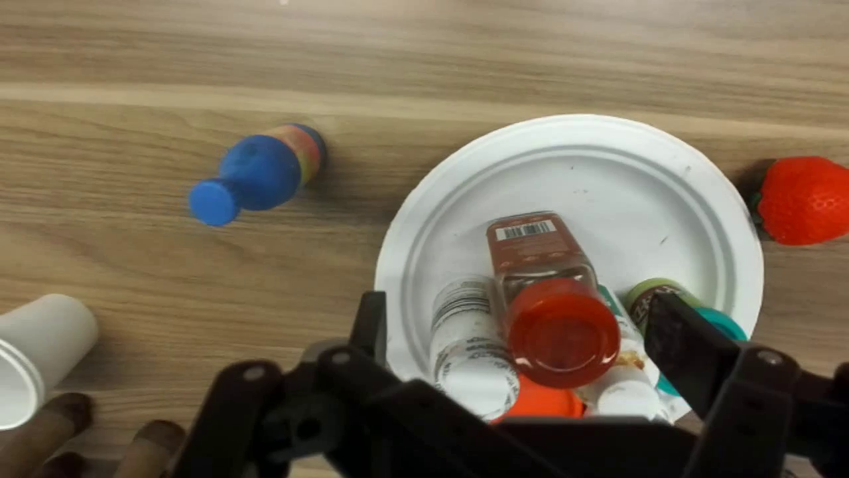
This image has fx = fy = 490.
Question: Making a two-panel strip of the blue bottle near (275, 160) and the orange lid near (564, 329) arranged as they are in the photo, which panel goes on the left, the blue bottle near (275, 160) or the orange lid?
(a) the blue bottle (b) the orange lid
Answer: (a)

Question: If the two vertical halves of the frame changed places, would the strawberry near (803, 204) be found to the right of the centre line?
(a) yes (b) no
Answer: (b)

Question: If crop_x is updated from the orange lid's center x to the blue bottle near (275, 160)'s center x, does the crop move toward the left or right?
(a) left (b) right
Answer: (a)

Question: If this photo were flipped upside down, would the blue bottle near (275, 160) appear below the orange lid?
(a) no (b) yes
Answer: (b)

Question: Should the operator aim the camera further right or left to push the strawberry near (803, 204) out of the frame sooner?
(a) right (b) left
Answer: (b)

